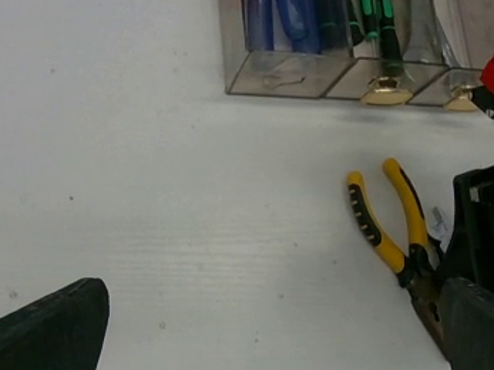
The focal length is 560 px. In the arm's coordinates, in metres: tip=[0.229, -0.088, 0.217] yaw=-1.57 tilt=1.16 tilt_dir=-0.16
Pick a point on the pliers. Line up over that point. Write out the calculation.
Pliers: at (412, 266)
Where the gripper would land: (164, 335)
Gap right in the picture: about 0.181 m
Gap up in the picture: about 0.053 m
Picture right, in the arm's axes = (cos(yaw), sin(yaw)) = (cos(-1.57), sin(-1.57)) = (0.001, -1.000)
Picture up, in the arm's axes = (-sin(yaw), cos(yaw)) = (1.000, 0.001)
Move = gap right * picture right + gap up * picture up = 0.181 * (0.001, -1.000) + 0.053 * (1.000, 0.001) = (0.053, -0.181) m
New position = tip + move = (0.229, -0.088) + (0.053, -0.181) = (0.282, -0.269) m
Distance to move = sqrt(0.053^2 + (-0.181)^2) = 0.189 m
Lined up already (within 0.02 m)? 0.189 >= 0.02, so no
